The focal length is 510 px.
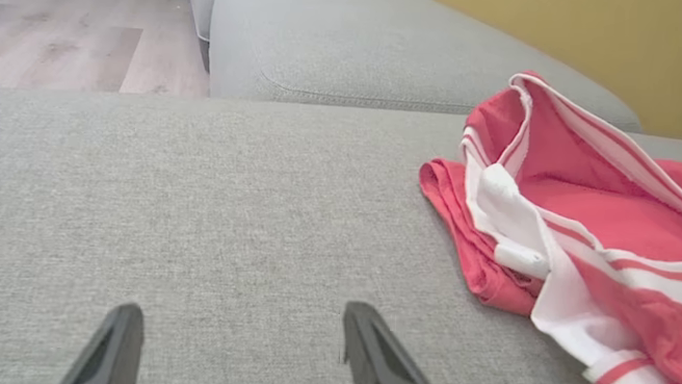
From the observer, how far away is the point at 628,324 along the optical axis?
0.605 feet

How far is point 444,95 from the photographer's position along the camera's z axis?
2.276 ft

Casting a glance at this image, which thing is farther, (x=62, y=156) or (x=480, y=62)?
(x=480, y=62)

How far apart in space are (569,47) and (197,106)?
836 mm

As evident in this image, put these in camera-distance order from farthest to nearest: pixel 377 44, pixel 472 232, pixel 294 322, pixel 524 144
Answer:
pixel 377 44, pixel 524 144, pixel 472 232, pixel 294 322

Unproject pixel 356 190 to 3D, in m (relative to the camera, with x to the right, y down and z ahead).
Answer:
(0.007, 0.000, 0.293)

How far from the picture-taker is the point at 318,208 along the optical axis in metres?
0.269

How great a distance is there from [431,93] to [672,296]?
1.735 ft

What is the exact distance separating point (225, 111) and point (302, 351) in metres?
0.250

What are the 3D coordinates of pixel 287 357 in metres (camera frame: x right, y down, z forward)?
(-0.019, 0.060, 0.179)

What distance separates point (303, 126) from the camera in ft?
1.245

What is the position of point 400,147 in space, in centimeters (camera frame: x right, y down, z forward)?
(3.8, -2.9, 36.7)

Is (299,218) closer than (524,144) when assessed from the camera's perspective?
Yes

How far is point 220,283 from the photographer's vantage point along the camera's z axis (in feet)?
0.667

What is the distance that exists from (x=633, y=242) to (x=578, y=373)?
0.067 m

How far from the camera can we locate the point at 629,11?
3.029 feet

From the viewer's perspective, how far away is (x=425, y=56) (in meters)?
0.760

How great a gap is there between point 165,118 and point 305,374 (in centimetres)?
24.2

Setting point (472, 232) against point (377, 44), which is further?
point (377, 44)

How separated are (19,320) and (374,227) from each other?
0.167m

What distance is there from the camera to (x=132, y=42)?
2.016 metres

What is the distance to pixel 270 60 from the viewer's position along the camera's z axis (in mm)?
714

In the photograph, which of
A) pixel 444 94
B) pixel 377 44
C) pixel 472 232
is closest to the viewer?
pixel 472 232
